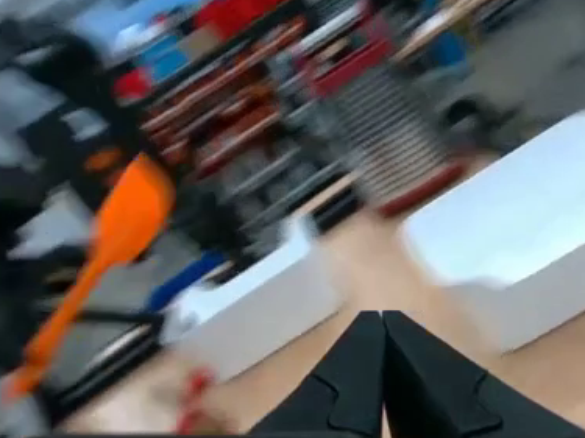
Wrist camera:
From the camera's point of view, is the point at [67, 35] or the point at [534, 102] farther away?
[A] the point at [534, 102] [B] the point at [67, 35]
Answer: A
From the camera's point of view, is the point at [473, 346] or the point at [543, 89] farther away?
[A] the point at [473, 346] [B] the point at [543, 89]
Answer: B
From the camera's point of view, is the point at [124, 144] or the point at [538, 198] farther away?
[A] the point at [124, 144] [B] the point at [538, 198]
Answer: A
